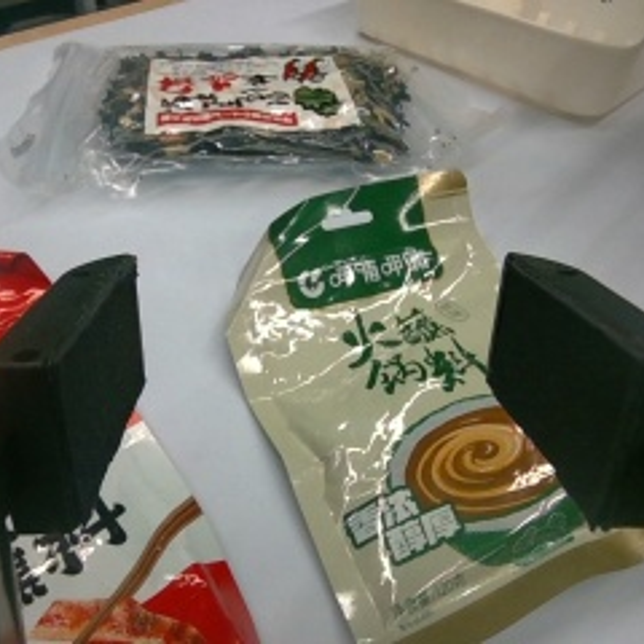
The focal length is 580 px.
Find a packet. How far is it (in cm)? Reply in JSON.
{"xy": [454, 538], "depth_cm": 17.4}
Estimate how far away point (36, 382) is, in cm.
7.3
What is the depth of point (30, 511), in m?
0.080
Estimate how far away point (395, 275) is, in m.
0.254
